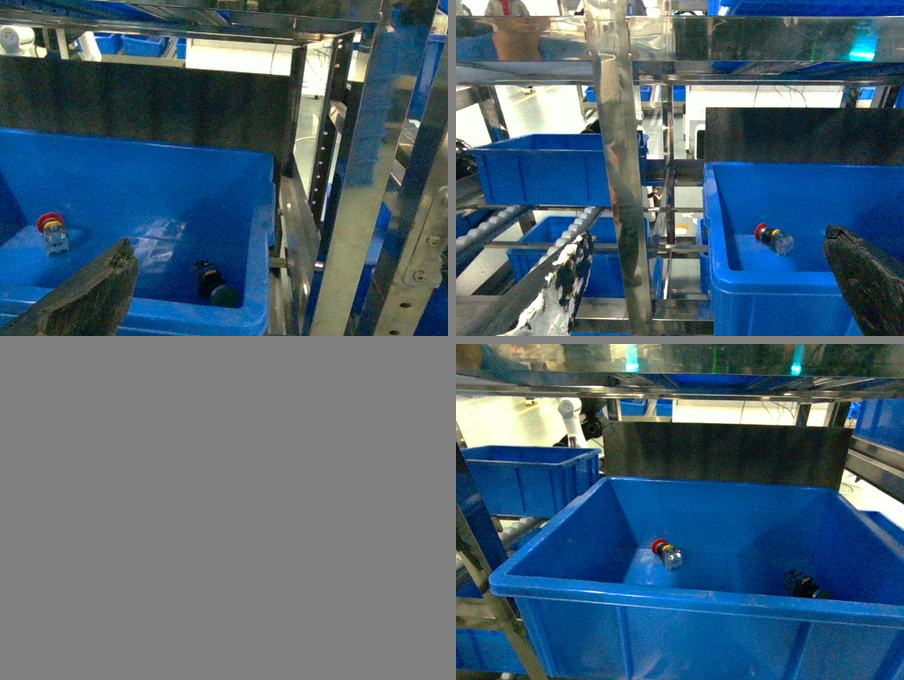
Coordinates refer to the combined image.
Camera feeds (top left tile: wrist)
proximity winner the big blue tub located at (x=185, y=314) vs the surface at (x=306, y=334): The big blue tub located at (x=185, y=314).
the surface at (x=272, y=111) distance to camera: 53.4 centimetres.
the surface at (x=228, y=334) distance from viewpoint: 23.5 centimetres.
camera range to the surface at (x=22, y=142): 59.2 centimetres.
farther target (the surface at (x=446, y=55), the surface at (x=162, y=290)): The surface at (x=162, y=290).
measured depth of the surface at (x=73, y=320): 7.4 centimetres.
